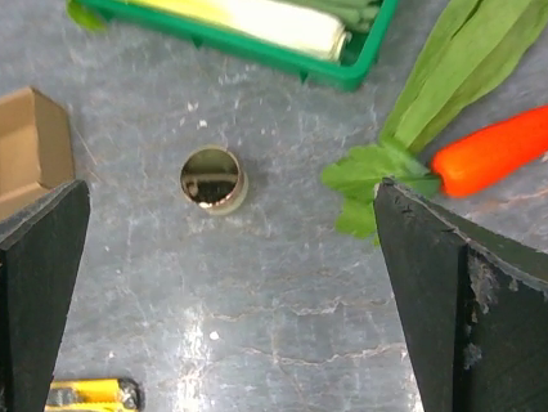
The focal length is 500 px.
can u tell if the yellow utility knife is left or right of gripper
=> Left.
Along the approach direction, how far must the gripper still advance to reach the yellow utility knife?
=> Roughly 1.7 cm.
